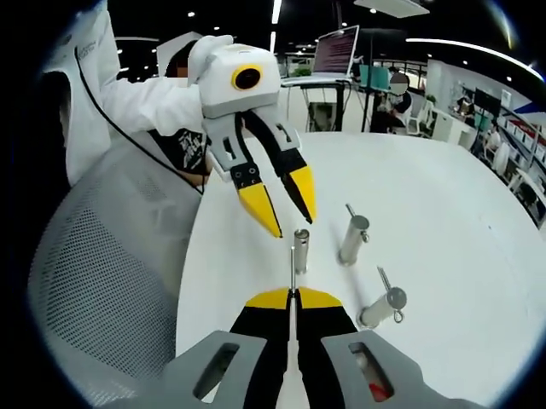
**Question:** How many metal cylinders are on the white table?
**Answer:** Three

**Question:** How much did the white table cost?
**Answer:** Can't tell from the photo

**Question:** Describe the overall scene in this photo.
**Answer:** Two grippers with yellow tips are working over a white table that has small metal cylinders on it. A person in white sleeves is at the left beside a grey mesh surface. Behind them is an office-like room with screens, desks and ceiling lights.

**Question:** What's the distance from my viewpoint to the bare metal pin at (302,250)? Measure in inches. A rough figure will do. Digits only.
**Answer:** 6

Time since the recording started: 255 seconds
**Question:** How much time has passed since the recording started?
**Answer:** 255 seconds

